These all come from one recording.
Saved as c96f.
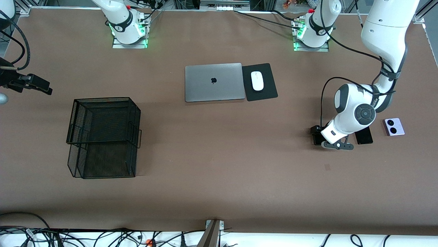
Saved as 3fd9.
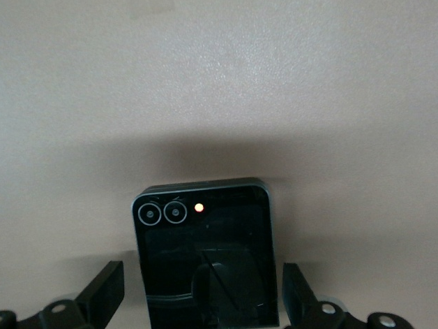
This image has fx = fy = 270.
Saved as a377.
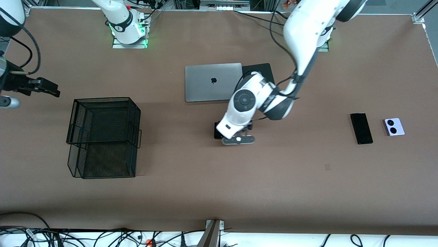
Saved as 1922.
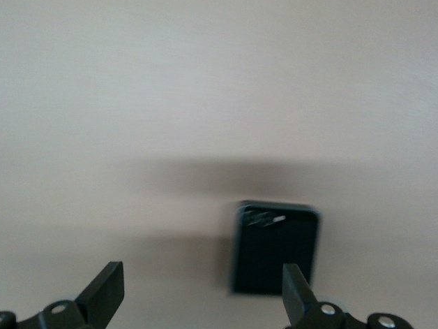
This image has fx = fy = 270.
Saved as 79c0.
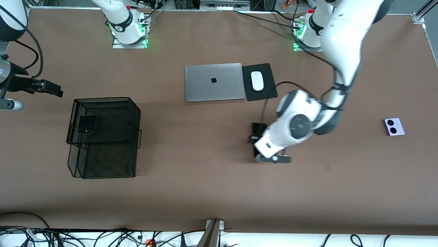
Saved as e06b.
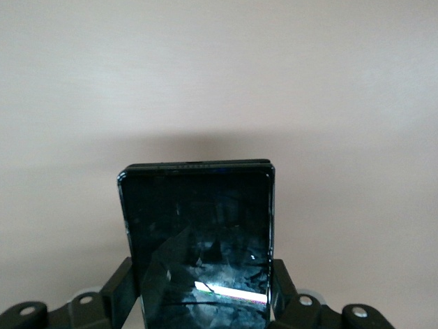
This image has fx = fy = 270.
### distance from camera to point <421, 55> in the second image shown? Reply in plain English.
Looks like 13.2cm.

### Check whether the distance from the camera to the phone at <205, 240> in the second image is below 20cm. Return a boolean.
true

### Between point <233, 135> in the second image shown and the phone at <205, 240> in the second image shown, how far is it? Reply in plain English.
About 5.5cm.

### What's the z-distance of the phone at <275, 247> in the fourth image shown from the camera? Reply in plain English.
It's 22.3cm away.

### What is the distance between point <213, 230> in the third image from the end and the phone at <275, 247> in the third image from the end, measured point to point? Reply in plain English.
Around 5.7cm.

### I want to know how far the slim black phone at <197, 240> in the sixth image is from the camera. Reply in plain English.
It's 13.2cm away.

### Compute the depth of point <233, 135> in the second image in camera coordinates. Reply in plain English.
14.2cm.

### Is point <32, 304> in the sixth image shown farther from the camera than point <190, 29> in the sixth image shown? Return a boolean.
false

